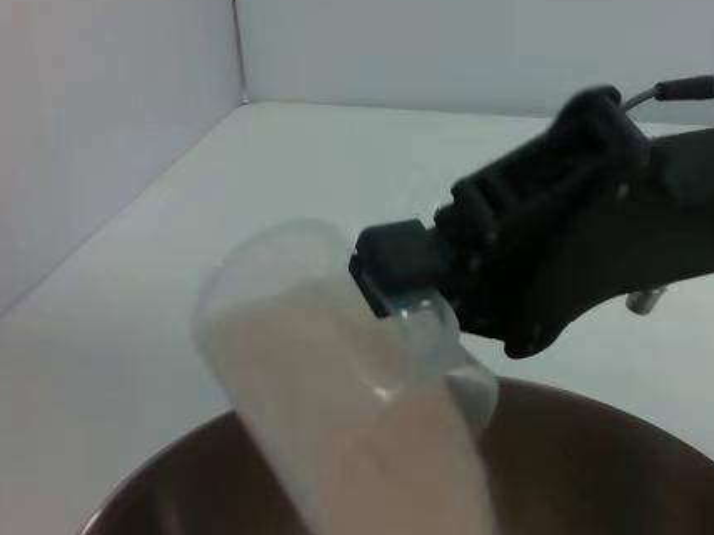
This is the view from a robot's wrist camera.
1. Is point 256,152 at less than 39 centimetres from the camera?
No.
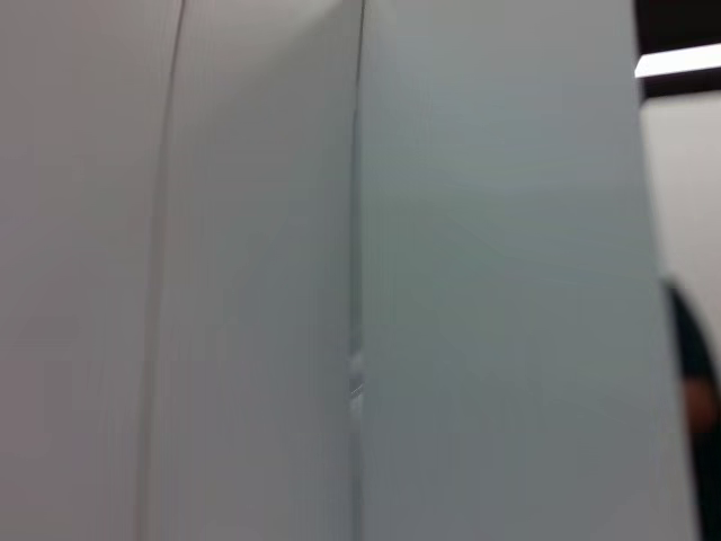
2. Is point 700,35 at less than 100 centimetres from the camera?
No.
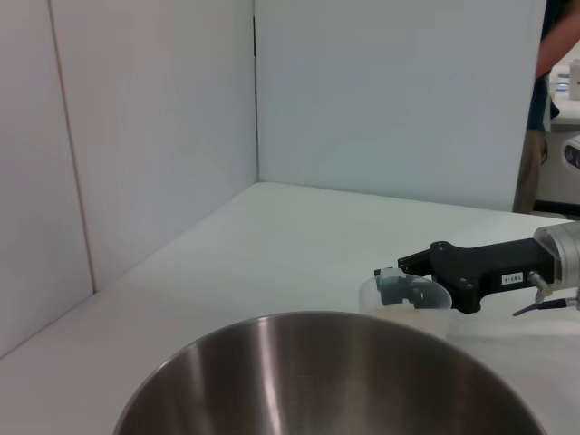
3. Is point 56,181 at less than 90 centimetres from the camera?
Yes.
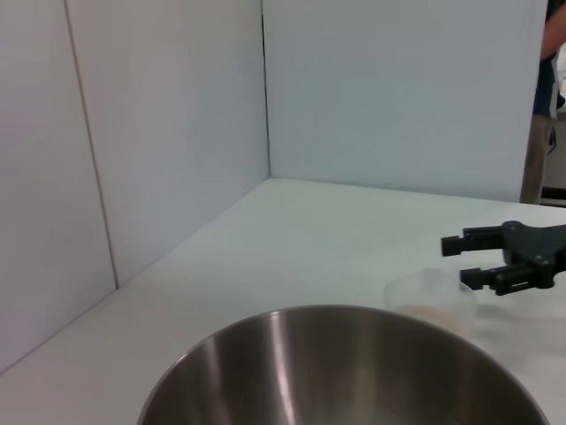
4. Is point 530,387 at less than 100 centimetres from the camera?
Yes.
